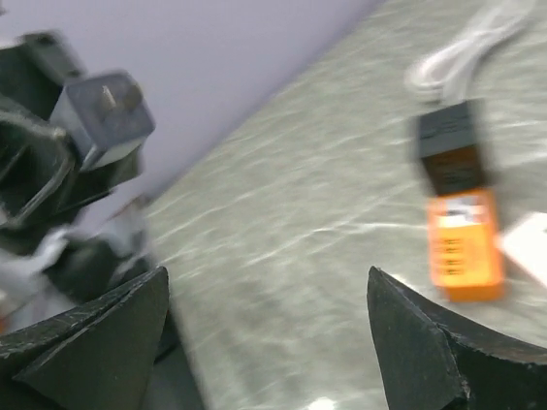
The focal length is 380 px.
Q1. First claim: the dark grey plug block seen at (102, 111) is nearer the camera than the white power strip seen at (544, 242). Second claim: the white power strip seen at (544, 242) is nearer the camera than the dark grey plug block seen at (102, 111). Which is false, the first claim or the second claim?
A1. the second claim

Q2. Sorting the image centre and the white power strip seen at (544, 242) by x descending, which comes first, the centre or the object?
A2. the object

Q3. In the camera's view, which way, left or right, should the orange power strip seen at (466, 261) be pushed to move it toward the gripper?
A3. left

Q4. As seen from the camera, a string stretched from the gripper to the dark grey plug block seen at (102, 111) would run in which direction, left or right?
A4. left

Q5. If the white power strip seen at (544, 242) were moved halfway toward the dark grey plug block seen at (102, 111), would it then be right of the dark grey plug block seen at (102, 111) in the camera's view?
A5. yes

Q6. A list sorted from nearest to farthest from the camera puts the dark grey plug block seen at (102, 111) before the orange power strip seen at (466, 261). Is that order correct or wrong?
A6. correct

